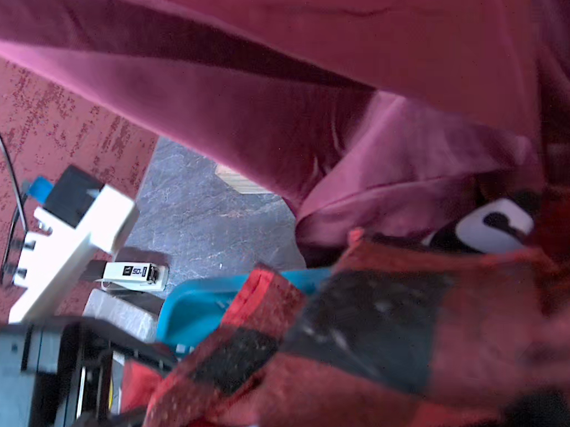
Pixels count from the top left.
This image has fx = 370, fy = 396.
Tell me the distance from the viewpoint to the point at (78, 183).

Close to 18.9 centimetres.

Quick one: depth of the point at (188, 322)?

Its depth is about 32.2 centimetres.

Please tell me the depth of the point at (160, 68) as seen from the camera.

Roughly 12.1 centimetres.

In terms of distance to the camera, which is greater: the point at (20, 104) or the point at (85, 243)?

Farther: the point at (20, 104)

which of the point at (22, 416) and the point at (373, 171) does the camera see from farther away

The point at (373, 171) is further.

